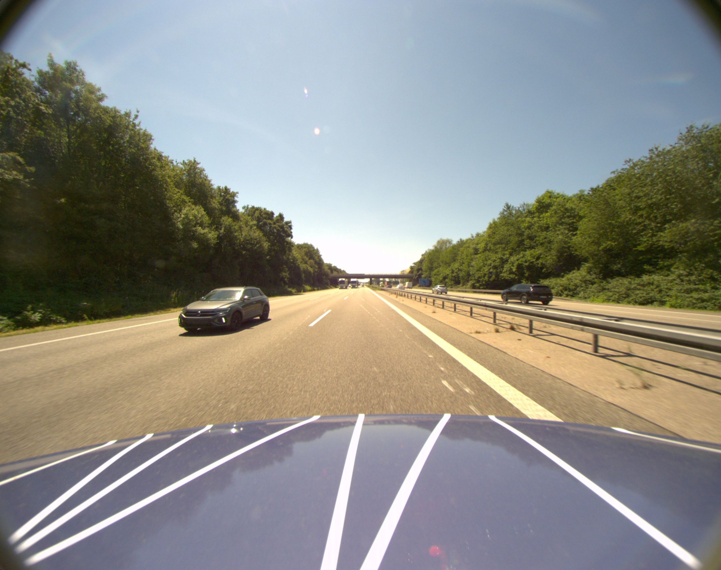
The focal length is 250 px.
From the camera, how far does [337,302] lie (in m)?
22.6

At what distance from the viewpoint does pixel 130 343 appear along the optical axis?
308 inches

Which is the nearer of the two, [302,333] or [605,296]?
[302,333]

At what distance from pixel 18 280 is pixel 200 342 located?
46.3ft

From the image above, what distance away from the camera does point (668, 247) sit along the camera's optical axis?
2499 centimetres

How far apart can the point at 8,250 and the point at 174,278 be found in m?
13.0

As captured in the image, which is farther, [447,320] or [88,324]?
[88,324]

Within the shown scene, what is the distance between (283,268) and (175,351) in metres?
48.0

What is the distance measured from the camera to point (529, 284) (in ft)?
141

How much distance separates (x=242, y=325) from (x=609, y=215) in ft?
132

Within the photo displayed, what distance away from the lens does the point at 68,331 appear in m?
10.6

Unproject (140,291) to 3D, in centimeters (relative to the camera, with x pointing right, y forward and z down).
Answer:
(-1769, 2024, 31)

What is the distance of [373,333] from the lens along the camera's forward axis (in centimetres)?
849

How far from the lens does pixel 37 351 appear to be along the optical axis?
7111 mm

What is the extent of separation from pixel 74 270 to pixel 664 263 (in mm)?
48954

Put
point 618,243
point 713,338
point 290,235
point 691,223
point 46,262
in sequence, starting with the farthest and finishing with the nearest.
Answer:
point 290,235
point 618,243
point 691,223
point 46,262
point 713,338

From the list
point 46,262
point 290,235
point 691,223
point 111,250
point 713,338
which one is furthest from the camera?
point 290,235

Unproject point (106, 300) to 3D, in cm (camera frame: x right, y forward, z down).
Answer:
(-1535, 1519, 75)

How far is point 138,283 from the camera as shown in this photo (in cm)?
2124

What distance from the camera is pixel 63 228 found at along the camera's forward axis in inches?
565

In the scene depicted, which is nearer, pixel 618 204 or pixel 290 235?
pixel 618 204

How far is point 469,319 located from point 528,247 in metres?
45.5

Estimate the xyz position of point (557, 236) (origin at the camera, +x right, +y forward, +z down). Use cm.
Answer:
(3011, 3894, -790)
